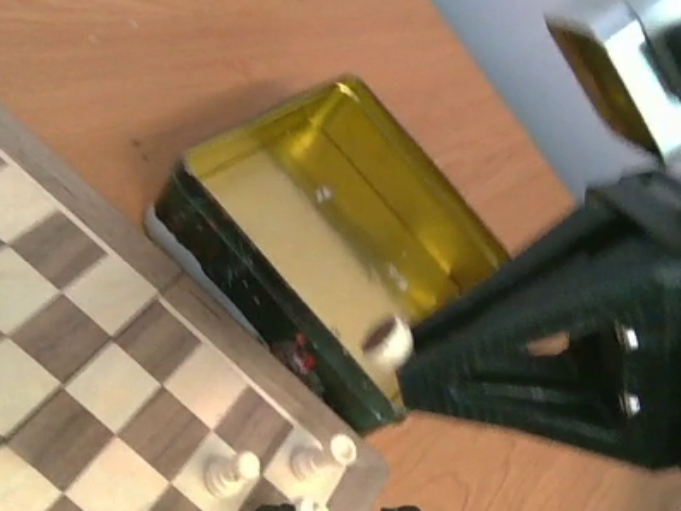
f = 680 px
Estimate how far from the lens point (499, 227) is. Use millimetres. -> 556 millimetres
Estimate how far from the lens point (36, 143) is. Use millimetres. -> 314 millimetres
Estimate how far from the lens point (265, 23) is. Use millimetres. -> 513 millimetres
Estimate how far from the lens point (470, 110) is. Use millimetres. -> 629 millimetres
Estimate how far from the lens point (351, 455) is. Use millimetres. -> 288 millimetres
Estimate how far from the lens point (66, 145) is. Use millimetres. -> 352 millimetres
